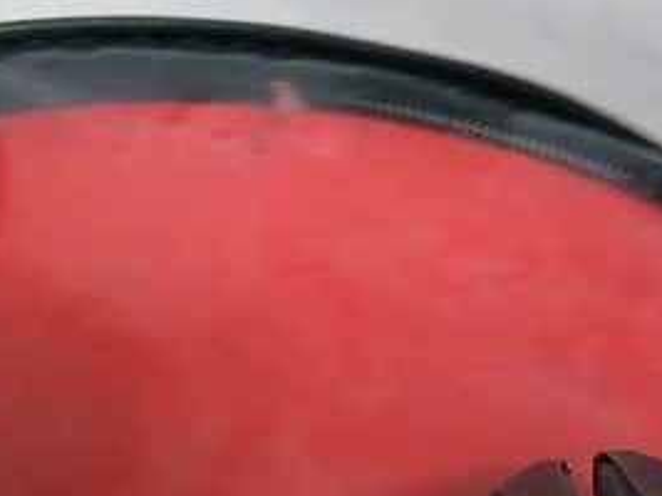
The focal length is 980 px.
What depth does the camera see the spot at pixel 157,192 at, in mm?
approx. 137 millimetres

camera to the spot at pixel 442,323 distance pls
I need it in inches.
approx. 4.8 inches

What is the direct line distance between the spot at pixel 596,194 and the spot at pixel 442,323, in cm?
approx. 3.3 centimetres

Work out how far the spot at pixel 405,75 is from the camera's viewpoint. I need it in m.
approx. 0.154 metres

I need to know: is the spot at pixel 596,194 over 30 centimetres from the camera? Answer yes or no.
no

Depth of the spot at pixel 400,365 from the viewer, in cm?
approx. 11.8 centimetres

